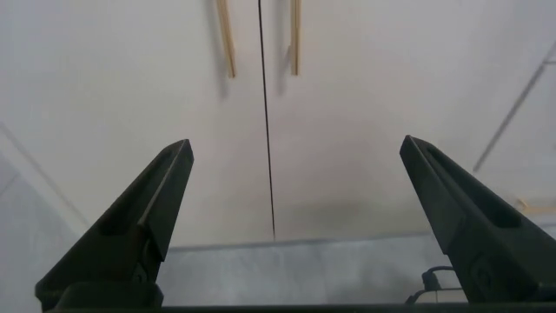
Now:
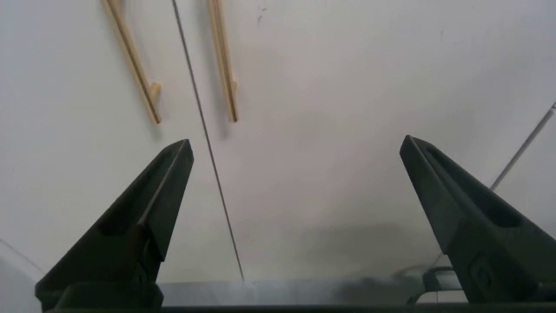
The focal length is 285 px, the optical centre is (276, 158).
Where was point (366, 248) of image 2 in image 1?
[384, 203]
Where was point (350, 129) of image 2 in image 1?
[382, 84]
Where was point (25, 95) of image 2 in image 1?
[125, 53]
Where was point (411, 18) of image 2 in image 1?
out of view
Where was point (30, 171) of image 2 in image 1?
[110, 127]
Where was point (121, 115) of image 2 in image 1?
[198, 71]
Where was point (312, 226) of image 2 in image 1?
[341, 180]
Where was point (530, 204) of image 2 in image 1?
[524, 156]
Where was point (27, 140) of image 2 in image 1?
[115, 96]
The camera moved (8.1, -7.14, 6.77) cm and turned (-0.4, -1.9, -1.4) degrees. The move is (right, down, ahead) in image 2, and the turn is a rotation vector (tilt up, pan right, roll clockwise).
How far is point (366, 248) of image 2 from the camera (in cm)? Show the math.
In image 1: (384, 203)
Lens distortion: small
With the camera's turn undone = (384, 203) rotated by (0.4, 1.9, 1.4) degrees = (394, 204)
Parallax in y = 204 - 248 = -44 px
Pixels from centre = 204 - 158 = 46 px
Depth = (focal length * move down - pixels from centre * move ahead) / parallax = (285 * (-7.14) - 46 * 6.77) / (-44) = (-2034.9 - 311.42) / (-44) = -2346.32 / (-44) = 53.3 cm
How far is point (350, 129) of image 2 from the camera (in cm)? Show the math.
In image 1: (382, 84)
Lens distortion: small
With the camera's turn undone = (382, 84) rotated by (0.4, 1.9, 1.4) degrees = (395, 84)
Parallax in x = 395 - 350 = 45 px
Pixels from centre = 395 - 276 = 119 px
Depth = (focal length * move right - pixels from centre * move ahead) / parallax = (285 * 8.1 - 119 * 6.77) / 45 = (2308.5 - 805.63) / 45 = 1502.87 / 45 = 33.4 cm
